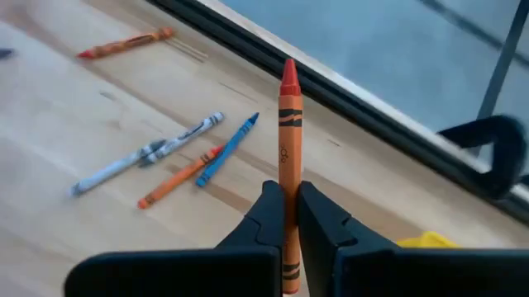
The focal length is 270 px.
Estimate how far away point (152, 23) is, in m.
0.278
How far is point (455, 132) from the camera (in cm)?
35.5
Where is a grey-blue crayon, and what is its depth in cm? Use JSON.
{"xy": [120, 165], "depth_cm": 24.3}
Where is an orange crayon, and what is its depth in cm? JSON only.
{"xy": [166, 186], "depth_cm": 24.5}
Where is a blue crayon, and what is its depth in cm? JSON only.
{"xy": [230, 147], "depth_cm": 26.3}
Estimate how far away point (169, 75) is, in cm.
27.1
